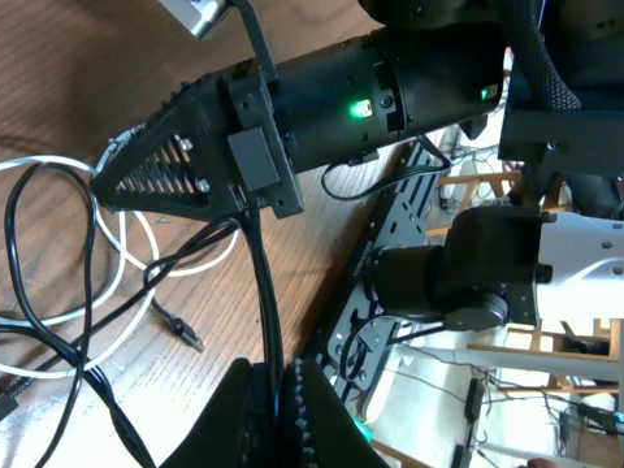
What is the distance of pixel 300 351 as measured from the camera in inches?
14.32

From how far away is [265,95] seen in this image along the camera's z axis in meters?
0.179

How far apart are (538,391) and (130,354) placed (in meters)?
2.586

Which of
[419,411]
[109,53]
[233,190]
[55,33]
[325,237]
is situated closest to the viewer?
[233,190]

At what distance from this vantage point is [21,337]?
0.212 metres

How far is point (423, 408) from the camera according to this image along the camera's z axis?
1840 millimetres

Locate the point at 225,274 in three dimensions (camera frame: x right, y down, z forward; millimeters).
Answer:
(-66, 31, 316)

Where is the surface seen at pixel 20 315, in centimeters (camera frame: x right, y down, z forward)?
(-15.7, 4.4, 21.3)

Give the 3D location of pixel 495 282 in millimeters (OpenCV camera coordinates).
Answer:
(124, 33, 296)

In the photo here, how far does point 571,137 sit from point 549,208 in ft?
0.546

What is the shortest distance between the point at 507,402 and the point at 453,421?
487 mm

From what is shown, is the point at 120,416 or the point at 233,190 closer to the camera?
the point at 233,190

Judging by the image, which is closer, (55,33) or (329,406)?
(329,406)

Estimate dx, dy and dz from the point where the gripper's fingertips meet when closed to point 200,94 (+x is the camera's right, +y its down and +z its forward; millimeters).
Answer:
(-37, -92, 77)

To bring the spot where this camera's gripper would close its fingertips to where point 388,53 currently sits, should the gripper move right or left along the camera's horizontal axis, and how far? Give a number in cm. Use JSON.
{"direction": "right", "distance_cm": 4.2}

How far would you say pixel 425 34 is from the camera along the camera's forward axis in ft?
0.597

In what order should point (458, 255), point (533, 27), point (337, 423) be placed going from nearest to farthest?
point (337, 423) → point (533, 27) → point (458, 255)

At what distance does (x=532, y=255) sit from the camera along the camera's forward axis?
29.3 centimetres

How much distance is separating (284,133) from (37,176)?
147mm

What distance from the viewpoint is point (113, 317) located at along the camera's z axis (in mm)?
251

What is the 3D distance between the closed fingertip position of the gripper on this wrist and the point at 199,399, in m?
0.221

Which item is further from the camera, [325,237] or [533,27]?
[325,237]

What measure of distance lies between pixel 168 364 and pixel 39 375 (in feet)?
0.257

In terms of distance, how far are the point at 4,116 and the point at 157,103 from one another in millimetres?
98

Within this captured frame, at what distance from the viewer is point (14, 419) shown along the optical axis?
20.6cm

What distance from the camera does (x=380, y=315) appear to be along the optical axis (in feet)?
1.307

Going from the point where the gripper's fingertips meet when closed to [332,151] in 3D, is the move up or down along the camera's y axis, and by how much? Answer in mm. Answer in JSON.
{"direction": "up", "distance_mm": 74}
